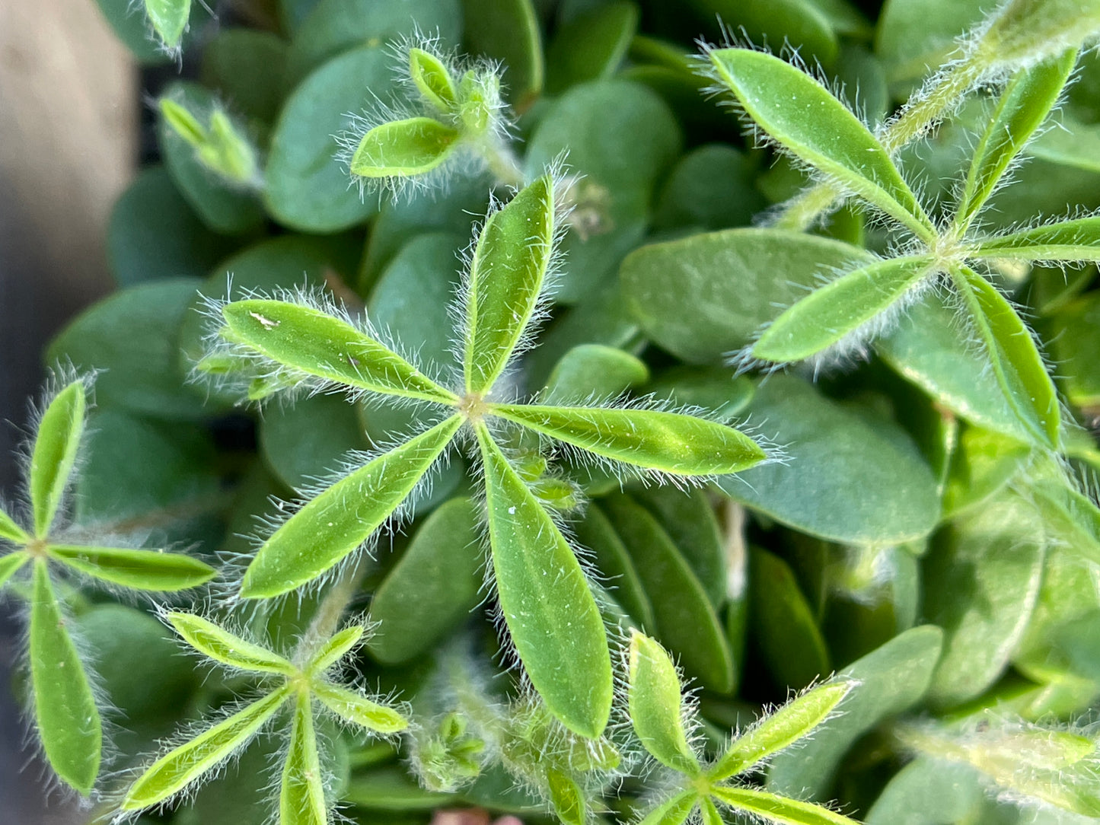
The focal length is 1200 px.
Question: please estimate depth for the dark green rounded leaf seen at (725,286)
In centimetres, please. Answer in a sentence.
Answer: The estimated depth of the dark green rounded leaf seen at (725,286) from the camera is 10.8 centimetres.

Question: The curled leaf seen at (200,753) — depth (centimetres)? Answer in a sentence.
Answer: The camera sees the curled leaf seen at (200,753) at a depth of 9.5 centimetres.

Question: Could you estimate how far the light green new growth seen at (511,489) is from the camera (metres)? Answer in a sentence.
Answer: The z-distance from the camera to the light green new growth seen at (511,489) is 0.097 metres.

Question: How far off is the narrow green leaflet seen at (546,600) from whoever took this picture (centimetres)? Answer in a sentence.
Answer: From where the picture was taken, the narrow green leaflet seen at (546,600) is about 9.5 centimetres away.

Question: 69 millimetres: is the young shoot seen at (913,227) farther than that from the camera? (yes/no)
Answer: Yes.

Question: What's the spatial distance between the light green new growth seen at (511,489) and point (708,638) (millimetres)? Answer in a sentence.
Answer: The Euclidean distance from the light green new growth seen at (511,489) to point (708,638) measures 26 millimetres.

